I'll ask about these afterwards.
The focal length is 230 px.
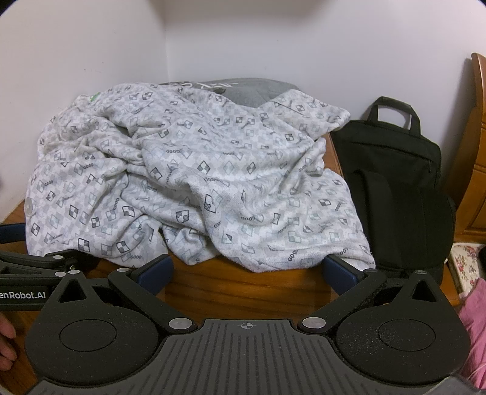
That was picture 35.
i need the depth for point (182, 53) About 49.1 cm
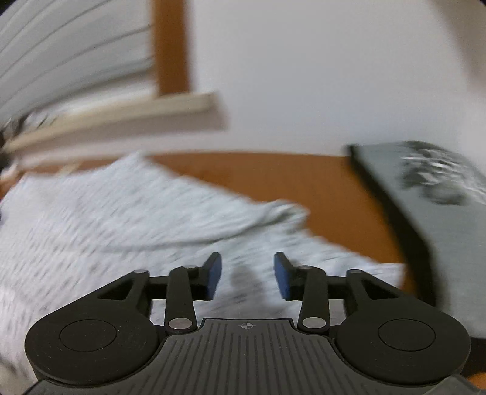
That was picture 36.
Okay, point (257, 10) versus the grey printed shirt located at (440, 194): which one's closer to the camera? The grey printed shirt located at (440, 194)
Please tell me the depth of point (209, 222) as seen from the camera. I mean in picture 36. About 21.9 cm
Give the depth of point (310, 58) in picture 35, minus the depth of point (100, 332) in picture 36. 39.9 cm
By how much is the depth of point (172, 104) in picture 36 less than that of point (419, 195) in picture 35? 8.6 cm
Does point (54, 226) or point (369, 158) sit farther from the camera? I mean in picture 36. Point (369, 158)
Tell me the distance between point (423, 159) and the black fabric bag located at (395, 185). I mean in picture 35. About 15.3 cm
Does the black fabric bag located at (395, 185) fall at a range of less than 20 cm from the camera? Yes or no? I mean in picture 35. No
